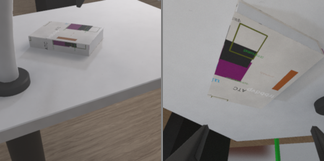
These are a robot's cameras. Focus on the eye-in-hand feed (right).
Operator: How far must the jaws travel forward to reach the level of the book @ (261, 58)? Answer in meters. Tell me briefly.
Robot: Around 0.078 m forward.
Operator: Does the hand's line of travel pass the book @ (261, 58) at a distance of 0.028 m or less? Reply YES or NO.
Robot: NO.
